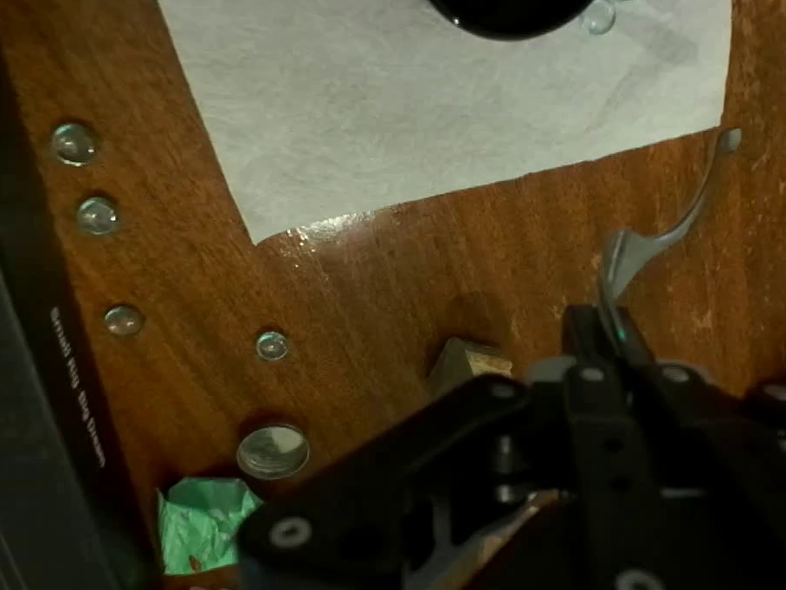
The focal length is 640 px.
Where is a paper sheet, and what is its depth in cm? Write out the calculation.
Location: (374, 110)
Edges: (197, 104), (722, 104)
Size in pixels = 722 - 197 = 525 px
Physical size ≈ 28.6 cm
Depth = focal length · physical size / size in pixels = 640 · 28.6 / 525 = 34.9 cm
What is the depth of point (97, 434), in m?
0.340
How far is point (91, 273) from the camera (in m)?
0.326
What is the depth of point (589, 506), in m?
0.084
